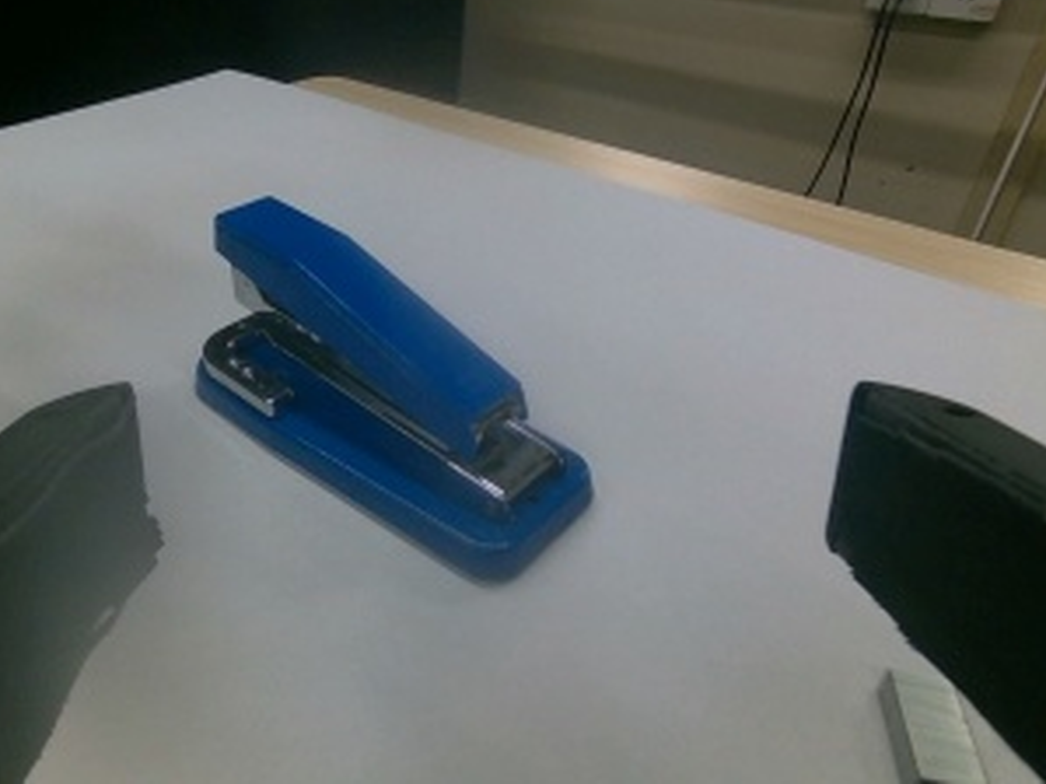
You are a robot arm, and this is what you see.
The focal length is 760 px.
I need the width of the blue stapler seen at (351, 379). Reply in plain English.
A gripper closing on the blue stapler seen at (351, 379) needs an opening of about 2.4 inches.
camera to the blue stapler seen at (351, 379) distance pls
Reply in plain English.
In camera coordinates, the blue stapler seen at (351, 379) has a depth of 9.0 inches.
